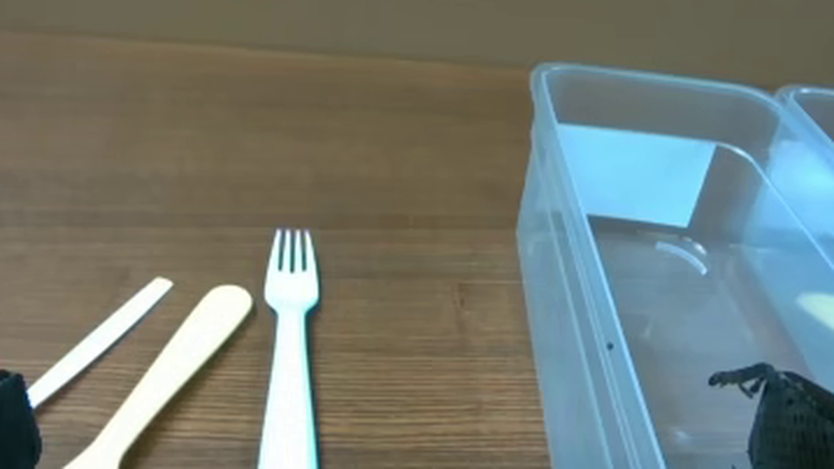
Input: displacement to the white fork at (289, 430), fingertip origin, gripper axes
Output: Left by 0.042 metres, down by 0.157 metres, forward by 0.142 metres
